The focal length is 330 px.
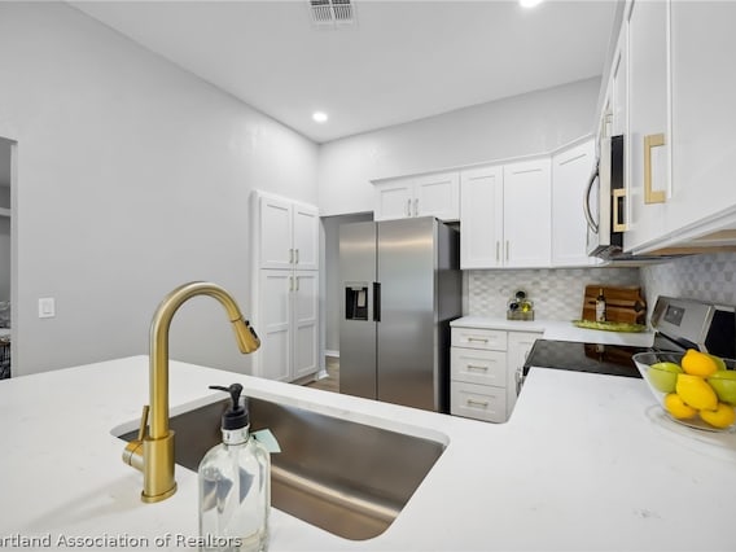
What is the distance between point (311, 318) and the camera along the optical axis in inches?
153

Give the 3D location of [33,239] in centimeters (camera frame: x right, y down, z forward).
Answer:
(-183, -20, 190)

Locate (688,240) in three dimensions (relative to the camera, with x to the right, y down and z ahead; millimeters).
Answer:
(609, -68, 603)

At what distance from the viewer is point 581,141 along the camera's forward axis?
91.2 inches

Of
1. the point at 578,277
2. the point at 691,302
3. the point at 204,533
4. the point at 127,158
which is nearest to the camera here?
the point at 204,533

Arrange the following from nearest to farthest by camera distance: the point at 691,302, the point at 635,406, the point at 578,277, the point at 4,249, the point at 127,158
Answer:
the point at 635,406 → the point at 691,302 → the point at 127,158 → the point at 578,277 → the point at 4,249

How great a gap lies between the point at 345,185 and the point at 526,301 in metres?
2.39

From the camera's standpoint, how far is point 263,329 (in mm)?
3276

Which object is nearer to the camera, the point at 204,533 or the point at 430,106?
the point at 204,533

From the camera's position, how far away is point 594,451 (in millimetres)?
655

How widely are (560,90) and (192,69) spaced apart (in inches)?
121

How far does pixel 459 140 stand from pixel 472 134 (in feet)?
0.44

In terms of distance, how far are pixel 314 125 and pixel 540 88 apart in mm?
2252

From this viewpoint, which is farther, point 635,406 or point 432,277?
point 432,277

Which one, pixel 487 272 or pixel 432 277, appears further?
pixel 487 272

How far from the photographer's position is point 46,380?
3.94ft

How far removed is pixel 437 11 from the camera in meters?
2.07

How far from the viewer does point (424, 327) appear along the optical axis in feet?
8.70

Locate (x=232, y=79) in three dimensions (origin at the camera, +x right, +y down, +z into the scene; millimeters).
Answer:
(-1133, -1658, 2850)

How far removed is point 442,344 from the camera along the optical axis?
2739 mm

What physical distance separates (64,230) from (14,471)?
1891 mm

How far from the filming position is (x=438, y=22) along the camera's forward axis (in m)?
2.16

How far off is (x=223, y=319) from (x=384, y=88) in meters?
2.47
